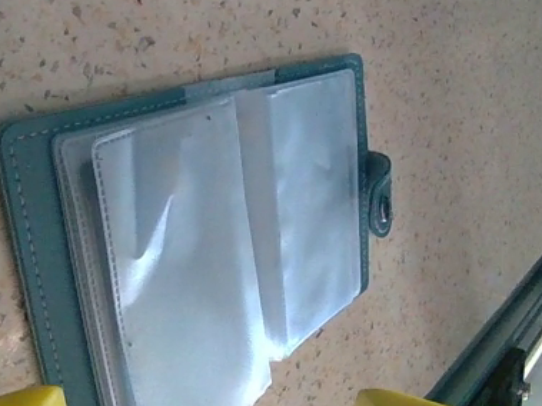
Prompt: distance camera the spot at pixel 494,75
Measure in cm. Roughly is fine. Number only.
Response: 37

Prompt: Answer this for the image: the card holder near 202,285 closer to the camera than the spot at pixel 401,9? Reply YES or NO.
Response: YES

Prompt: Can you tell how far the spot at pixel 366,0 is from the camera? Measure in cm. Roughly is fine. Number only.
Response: 24

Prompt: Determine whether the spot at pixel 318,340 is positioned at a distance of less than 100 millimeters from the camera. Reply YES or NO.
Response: NO

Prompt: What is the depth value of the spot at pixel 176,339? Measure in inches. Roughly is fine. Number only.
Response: 6

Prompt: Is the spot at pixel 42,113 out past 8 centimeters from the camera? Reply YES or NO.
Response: YES

